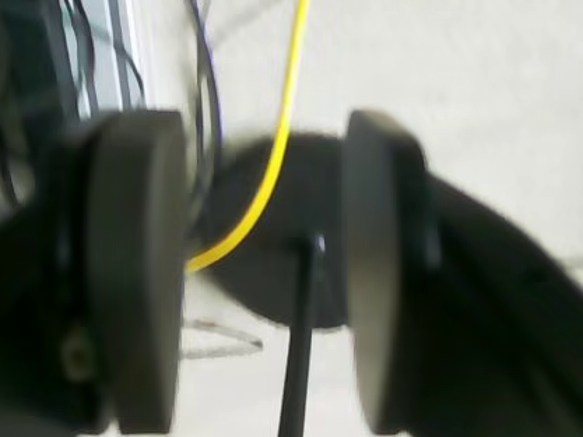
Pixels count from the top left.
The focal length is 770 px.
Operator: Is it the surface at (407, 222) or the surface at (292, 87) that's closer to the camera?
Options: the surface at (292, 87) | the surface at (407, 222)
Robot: the surface at (407, 222)
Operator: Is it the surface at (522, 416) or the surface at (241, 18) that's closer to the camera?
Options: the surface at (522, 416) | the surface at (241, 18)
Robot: the surface at (522, 416)
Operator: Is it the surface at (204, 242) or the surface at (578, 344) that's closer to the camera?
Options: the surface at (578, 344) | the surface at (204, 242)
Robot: the surface at (578, 344)
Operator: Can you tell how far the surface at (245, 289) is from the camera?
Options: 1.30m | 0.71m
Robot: 0.71m
